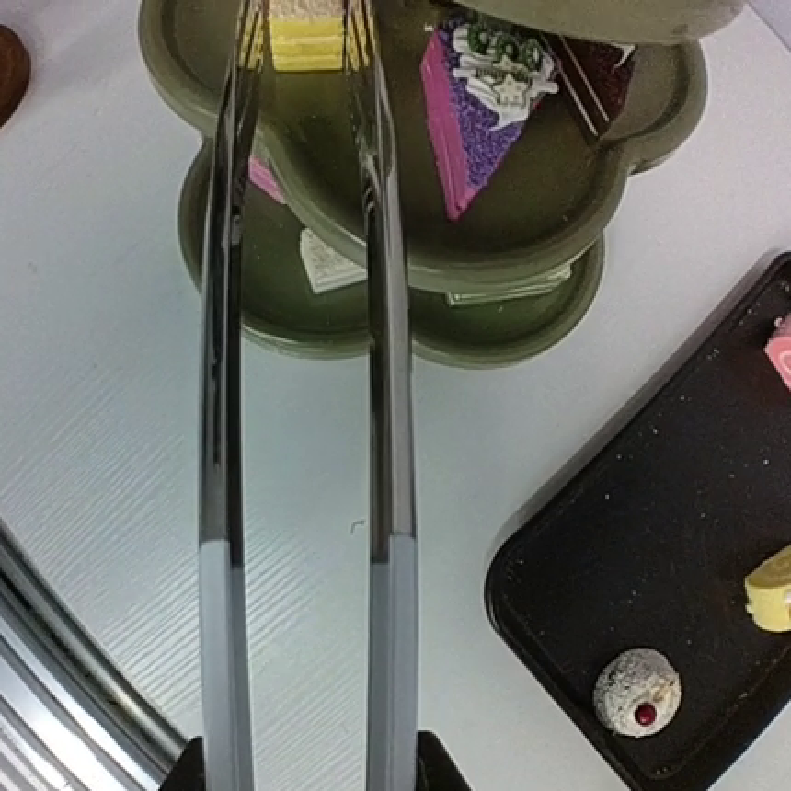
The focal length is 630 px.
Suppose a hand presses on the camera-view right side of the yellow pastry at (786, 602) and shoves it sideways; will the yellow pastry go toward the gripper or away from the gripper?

Toward the gripper.

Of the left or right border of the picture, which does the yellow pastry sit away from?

Left.

